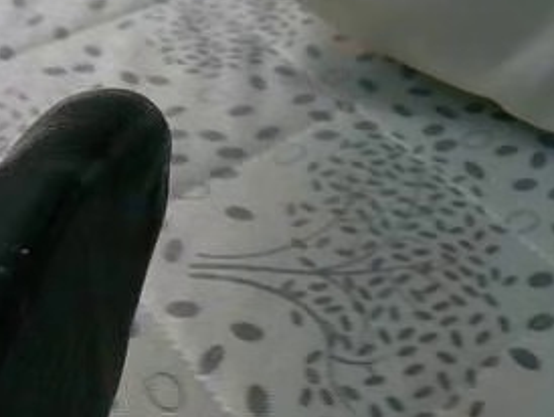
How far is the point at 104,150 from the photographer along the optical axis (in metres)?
0.084

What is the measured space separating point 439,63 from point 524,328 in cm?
9.1

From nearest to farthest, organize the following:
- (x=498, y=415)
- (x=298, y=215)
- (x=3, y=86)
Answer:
(x=498, y=415) < (x=298, y=215) < (x=3, y=86)

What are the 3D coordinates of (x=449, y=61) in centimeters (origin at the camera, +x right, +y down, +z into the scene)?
(5.7, -4.8, 26.3)

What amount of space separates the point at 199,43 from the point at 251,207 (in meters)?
0.088

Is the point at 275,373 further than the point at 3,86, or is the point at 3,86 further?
the point at 3,86

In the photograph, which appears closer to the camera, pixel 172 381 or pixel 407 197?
pixel 172 381

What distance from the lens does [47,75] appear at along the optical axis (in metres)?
0.304

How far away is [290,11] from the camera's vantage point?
1.083ft

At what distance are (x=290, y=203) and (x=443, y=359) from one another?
0.069m

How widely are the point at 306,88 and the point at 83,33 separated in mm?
91

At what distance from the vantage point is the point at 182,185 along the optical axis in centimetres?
26.6

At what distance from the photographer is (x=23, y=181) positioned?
0.077 metres

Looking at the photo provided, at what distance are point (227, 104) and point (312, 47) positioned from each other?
0.151 feet

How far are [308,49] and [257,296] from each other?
0.380 feet

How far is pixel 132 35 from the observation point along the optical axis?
12.63 inches

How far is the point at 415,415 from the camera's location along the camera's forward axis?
21.2cm

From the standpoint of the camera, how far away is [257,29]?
1.055 feet

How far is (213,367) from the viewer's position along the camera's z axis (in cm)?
22.3

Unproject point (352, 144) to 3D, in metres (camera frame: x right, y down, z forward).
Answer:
(0.026, -0.022, 0.277)

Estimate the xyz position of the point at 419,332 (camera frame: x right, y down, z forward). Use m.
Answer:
(0.039, 0.034, 0.228)

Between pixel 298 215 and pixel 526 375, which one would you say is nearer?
pixel 526 375

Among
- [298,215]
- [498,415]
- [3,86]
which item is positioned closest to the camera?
[498,415]
